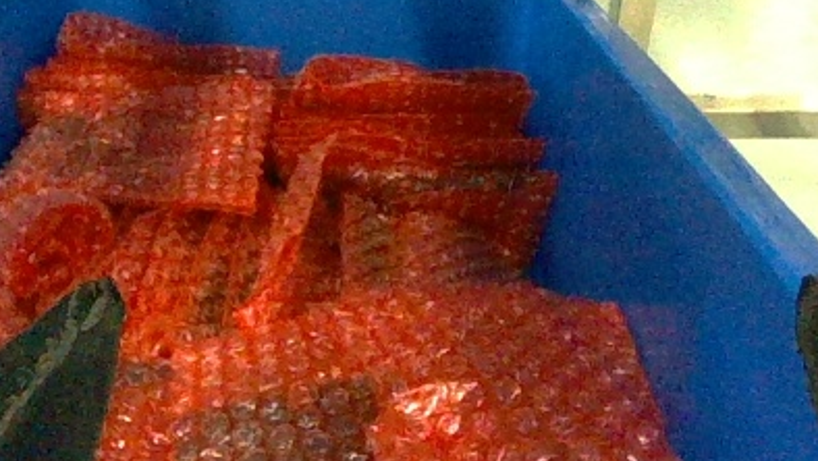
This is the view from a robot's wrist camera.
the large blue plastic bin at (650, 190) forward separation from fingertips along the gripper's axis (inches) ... 6.7
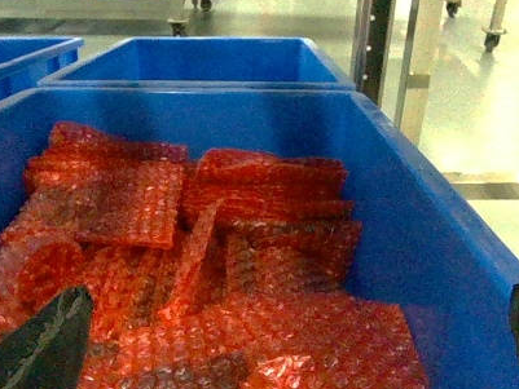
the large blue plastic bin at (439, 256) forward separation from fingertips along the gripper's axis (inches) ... 5.4
